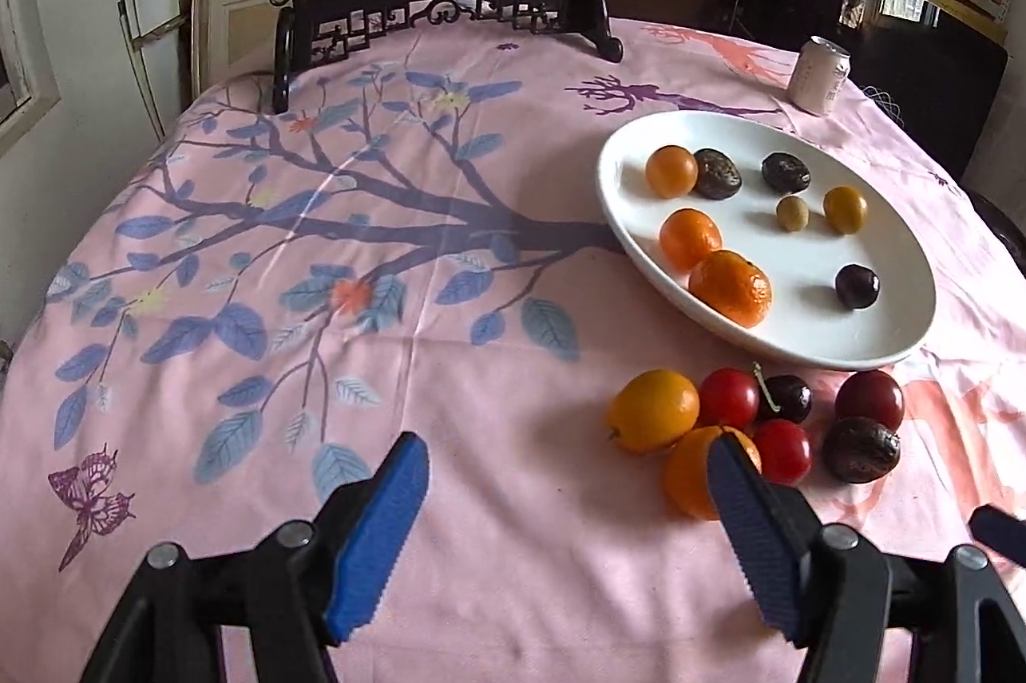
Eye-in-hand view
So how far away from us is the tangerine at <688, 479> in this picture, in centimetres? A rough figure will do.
The tangerine at <688, 479> sits about 18 centimetres away.
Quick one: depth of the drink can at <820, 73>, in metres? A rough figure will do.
I'd estimate 0.47 metres.
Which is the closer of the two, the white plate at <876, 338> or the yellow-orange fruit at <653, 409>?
The yellow-orange fruit is the nearer one.
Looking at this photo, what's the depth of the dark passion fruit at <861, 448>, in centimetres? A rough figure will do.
Approximately 19 centimetres.
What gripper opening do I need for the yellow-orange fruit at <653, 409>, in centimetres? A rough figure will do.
It measures about 4 centimetres.
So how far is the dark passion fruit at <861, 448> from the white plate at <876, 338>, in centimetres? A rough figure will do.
Roughly 11 centimetres in a straight line.
